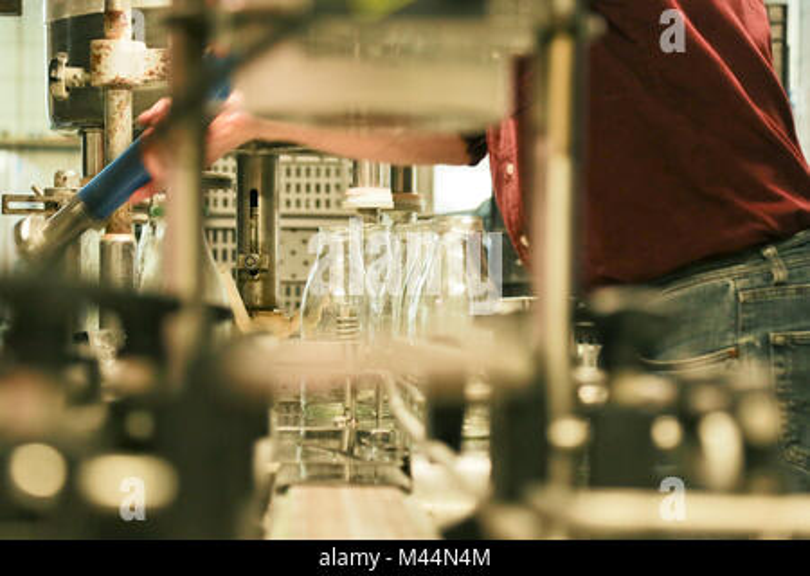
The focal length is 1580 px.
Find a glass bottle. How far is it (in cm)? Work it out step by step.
Position in the image: (452, 281)
Opposite edges: (438, 339), (467, 216)
Size in the image = √((467 - 438)² + (339 - 216)²) = 126 px
Actual size ≈ 18.0 cm
Distance from the camera = focal length · actual size / size in the image = 1580 · 18.0 / 126 = 225.7 cm
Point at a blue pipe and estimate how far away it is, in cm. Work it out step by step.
Position in the image: (134, 162)
Opposite edges: (87, 213), (233, 60)
Size in the image = √((233 - 87)² + (213 - 60)²) = 211 px
Actual size ≈ 26.9 cm
Distance from the camera = focal length · actual size / size in the image = 1580 · 26.9 / 211 = 201.4 cm
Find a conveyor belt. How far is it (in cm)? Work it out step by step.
Position in the image: (346, 515)
Opposite edges: (269, 512), (431, 522)
Size in the image = √((431 - 269)² + (522 - 512)²) = 162 px
Actual size ≈ 16.6 cm
Distance from the camera = focal length · actual size / size in the image = 1580 · 16.6 / 162 = 161.9 cm
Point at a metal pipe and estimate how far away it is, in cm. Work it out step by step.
Position in the image: (258, 231)
Opposite edges: (254, 150), (260, 310)
Size in the image = √((260 - 254)² + (310 - 150)²) = 160 px
Actual size ≈ 28.6 cm
Distance from the camera = focal length · actual size / size in the image = 1580 · 28.6 / 160 = 282.4 cm
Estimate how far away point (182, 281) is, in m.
1.331
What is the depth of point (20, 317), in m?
1.327
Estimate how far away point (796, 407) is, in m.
2.605
